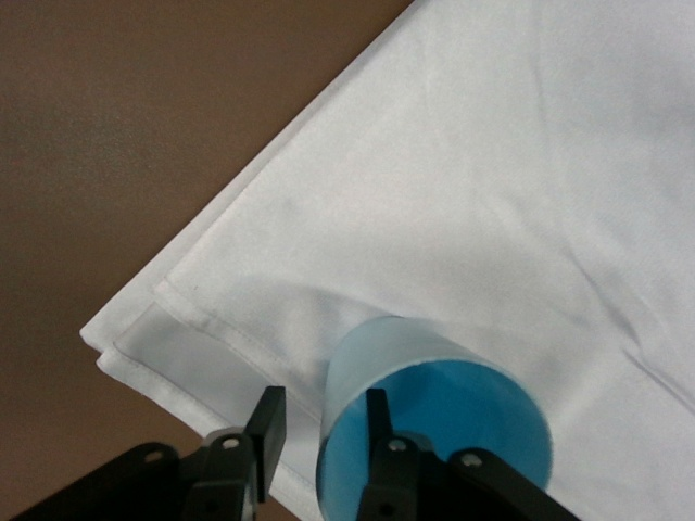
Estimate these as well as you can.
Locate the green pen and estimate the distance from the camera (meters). I can't spot any green pen.
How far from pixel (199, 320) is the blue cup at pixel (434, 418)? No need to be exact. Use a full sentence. The distance of the blue cup at pixel (434, 418) from pixel (199, 320) is about 0.12 m.
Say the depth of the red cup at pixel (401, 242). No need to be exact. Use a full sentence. This image doesn't seem to have a red cup in it.
